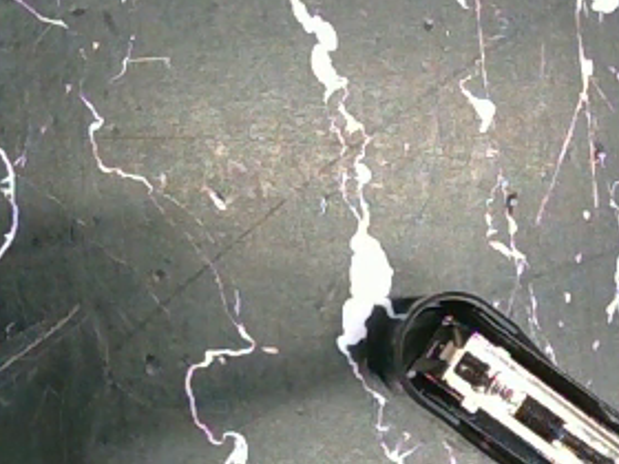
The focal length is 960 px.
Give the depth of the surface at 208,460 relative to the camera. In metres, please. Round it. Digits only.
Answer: 0.23
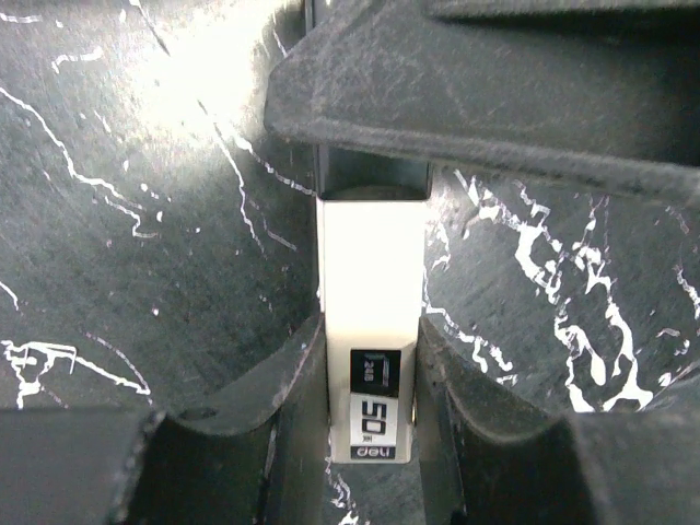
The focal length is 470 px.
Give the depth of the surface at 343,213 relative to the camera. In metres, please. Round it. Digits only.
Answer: 0.11
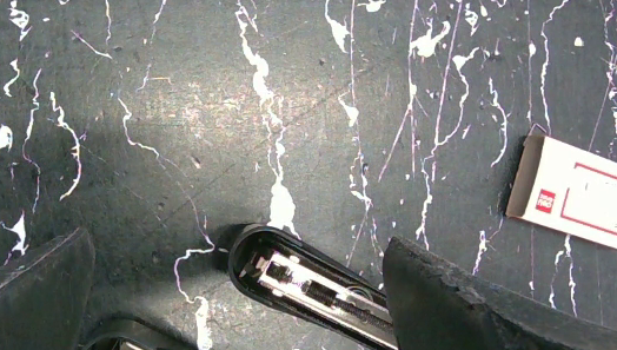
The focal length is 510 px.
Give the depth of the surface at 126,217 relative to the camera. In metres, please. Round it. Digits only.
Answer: 0.19
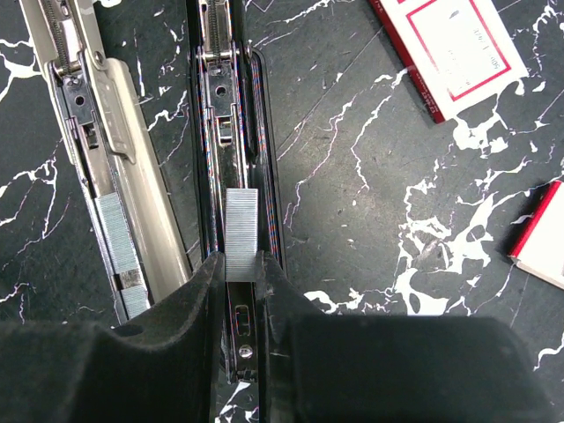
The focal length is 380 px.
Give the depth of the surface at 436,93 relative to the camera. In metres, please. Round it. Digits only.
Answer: 0.17
